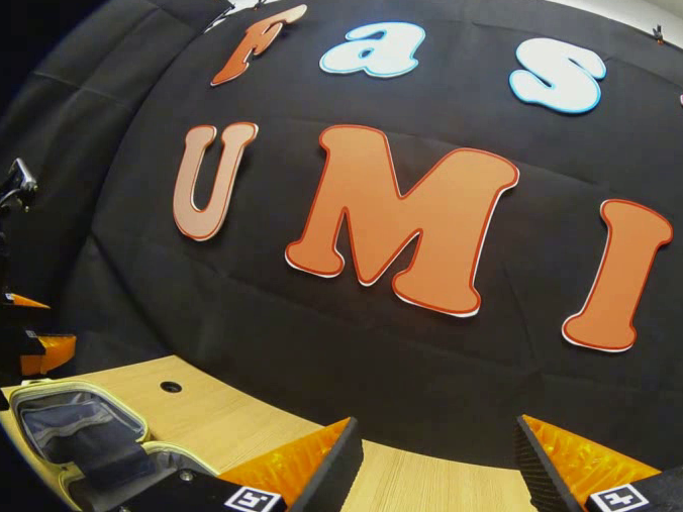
How far away does the light wooden table seen at (431, 511) sit from the point where this was shot, in millimeters?
366 mm from the camera.
Estimate depth: the surface at (200, 415). I need it in millimeters.
Around 522 mm.
The surface at (326, 58) is further than the surface at (513, 104) by how much, in millimeters?
I'd say 132 mm.
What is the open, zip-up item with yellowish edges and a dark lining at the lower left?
It is an open zippered case.
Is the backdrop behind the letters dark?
Yes, it's black.
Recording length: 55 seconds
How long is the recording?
The recording is 55 seconds long.
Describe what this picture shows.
A wide-angle view past two orange gripper fingers shows a wooden table with an open case on it, in front of a black cloth hung with large orange and blue-and-white letters.
